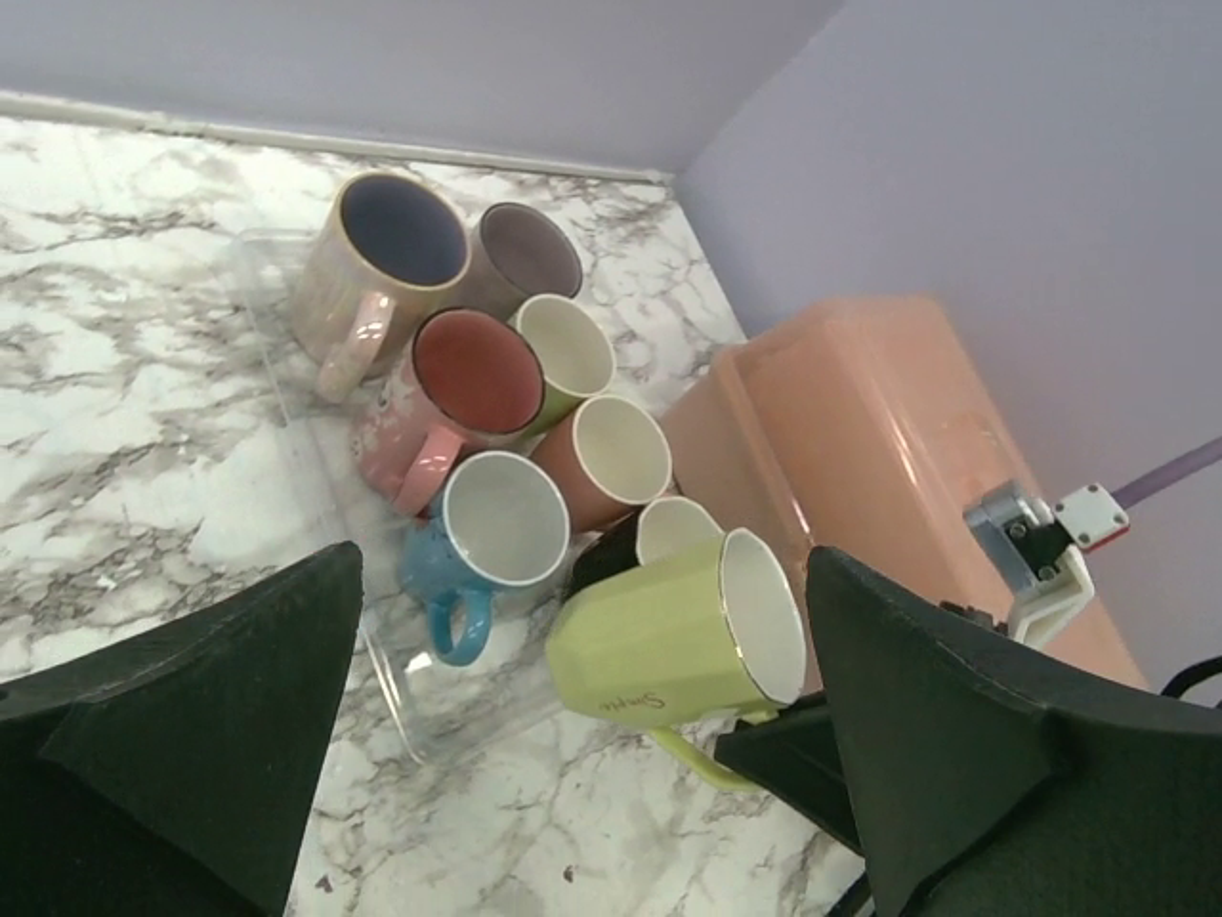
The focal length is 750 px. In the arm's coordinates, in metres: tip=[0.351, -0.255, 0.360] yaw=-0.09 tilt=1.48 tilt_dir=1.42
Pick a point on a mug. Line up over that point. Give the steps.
Mug: at (493, 535)
Where the gripper would land: (221, 801)
Error right in the picture ≈ 0.095 m
Error up in the picture ≈ 0.145 m
Picture right, in the arm's axes = (cos(yaw), sin(yaw)) = (cos(-0.09), sin(-0.09)) = (0.996, -0.090)
Picture up, in the arm's axes = (-sin(yaw), cos(yaw)) = (0.090, 0.996)
Move = error right * picture right + error up * picture up = 0.095 * (0.996, -0.090) + 0.145 * (0.090, 0.996) = (0.108, 0.136) m
Goal = tip + move = (0.351, -0.255) + (0.108, 0.136) = (0.459, -0.119) m
Length of the move = sqrt(0.108^2 + 0.136^2) = 0.174 m
Lined up already (within 0.02 m)? 0.174 >= 0.02, so no
